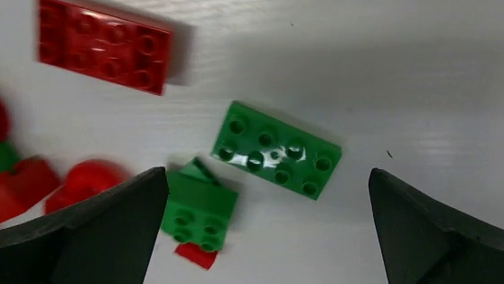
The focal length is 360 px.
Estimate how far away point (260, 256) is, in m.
0.223
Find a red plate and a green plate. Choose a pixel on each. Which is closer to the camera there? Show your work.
Red plate: pixel (104, 42), depth: about 16.3 cm
Green plate: pixel (277, 153), depth: about 18.6 cm
Compare the depths: 16.3 < 18.6
Closer: red plate
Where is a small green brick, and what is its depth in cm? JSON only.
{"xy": [200, 212], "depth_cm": 18.4}
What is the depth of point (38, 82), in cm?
19.3
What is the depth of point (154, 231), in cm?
13.7
